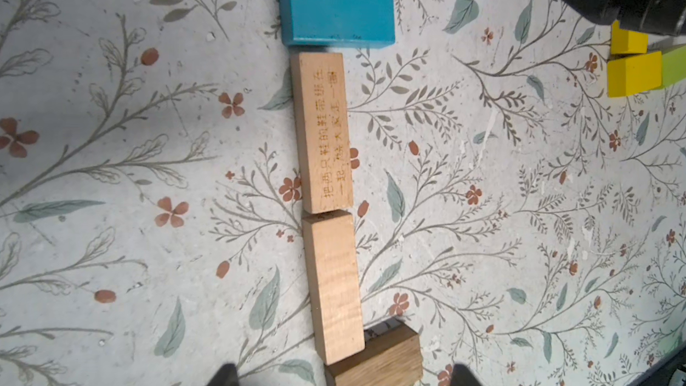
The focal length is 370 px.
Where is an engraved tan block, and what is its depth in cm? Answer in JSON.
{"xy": [322, 132], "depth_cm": 18.5}
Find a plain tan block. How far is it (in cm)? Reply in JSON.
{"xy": [333, 286], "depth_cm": 19.5}
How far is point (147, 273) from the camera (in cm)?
16.5
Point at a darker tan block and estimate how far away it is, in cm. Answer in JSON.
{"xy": [374, 374], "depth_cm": 21.2}
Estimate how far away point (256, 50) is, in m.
0.177
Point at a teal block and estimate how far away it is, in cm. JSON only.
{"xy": [336, 9], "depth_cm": 17.9}
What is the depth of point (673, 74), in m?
0.346
